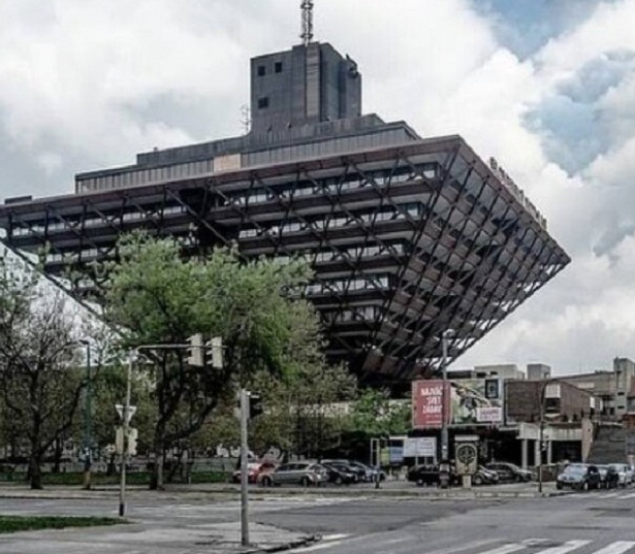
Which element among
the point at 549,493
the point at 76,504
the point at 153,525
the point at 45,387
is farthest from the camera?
the point at 45,387

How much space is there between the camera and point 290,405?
256ft

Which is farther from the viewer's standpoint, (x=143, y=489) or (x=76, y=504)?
(x=143, y=489)

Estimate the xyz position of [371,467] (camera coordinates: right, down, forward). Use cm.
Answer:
(389, 1384, 7859)

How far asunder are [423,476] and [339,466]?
8.78 meters

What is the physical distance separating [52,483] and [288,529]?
46420 mm

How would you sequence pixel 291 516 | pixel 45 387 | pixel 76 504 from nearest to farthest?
pixel 291 516 < pixel 76 504 < pixel 45 387

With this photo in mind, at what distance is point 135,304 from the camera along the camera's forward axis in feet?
186

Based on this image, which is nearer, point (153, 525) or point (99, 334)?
point (153, 525)

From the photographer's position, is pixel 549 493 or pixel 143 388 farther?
pixel 143 388

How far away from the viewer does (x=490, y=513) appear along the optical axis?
3642 cm

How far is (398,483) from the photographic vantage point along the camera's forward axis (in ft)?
239

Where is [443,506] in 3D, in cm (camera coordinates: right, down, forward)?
(483, 878, 4154)

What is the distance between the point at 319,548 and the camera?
22785 mm

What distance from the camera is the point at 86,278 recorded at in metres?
70.5

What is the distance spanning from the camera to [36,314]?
2445 inches

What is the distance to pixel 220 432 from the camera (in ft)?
248

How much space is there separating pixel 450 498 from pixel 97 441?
37.5m

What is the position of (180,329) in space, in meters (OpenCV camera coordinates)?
(-7.11, 2.73, 56.29)

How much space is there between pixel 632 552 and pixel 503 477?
172 feet

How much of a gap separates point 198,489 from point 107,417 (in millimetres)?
18032

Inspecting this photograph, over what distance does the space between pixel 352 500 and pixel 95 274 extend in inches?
1075

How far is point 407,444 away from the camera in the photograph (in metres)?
71.1
